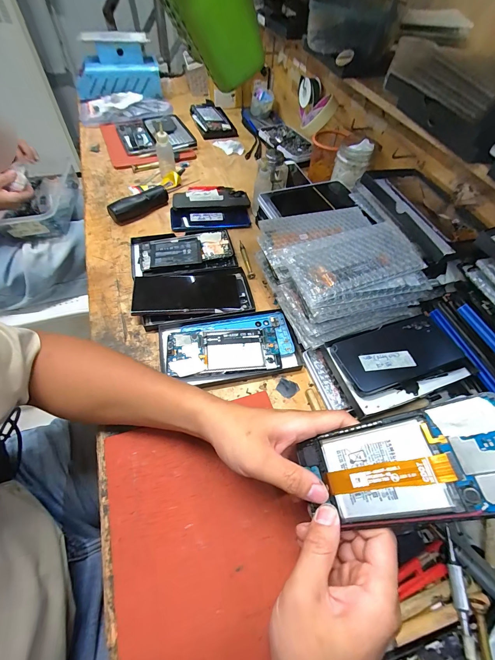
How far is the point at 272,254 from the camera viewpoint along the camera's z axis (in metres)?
0.41

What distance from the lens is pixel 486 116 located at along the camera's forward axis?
306 millimetres

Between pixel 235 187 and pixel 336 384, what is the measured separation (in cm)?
48.5

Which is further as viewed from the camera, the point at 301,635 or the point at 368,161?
the point at 368,161

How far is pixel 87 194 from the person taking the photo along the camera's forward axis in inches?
22.71

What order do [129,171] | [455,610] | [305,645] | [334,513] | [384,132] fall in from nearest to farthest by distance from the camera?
[305,645] < [334,513] < [455,610] < [384,132] < [129,171]

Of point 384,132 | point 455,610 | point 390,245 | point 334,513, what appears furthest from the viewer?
point 384,132

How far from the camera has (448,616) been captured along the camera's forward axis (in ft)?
0.83

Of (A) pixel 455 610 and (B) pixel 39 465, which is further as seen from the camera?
(B) pixel 39 465

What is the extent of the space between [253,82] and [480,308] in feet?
2.66

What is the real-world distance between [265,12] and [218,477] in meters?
0.85

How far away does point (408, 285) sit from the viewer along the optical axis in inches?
14.30

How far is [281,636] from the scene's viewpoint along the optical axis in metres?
0.18

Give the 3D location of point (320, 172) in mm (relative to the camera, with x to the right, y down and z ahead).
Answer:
(166, -357, 645)

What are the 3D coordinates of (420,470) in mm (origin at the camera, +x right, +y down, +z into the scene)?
(126, 103, 207)

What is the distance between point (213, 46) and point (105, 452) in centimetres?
45.2

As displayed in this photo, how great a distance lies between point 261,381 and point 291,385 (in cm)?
4.1

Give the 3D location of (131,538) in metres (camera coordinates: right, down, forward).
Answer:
(-0.114, 0.205, 0.280)

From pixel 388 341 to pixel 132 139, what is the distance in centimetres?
72.3

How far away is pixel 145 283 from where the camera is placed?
0.44 meters

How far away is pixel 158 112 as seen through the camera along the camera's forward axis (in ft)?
2.47

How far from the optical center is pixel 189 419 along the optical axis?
280mm

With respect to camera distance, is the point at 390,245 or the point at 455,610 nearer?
the point at 455,610
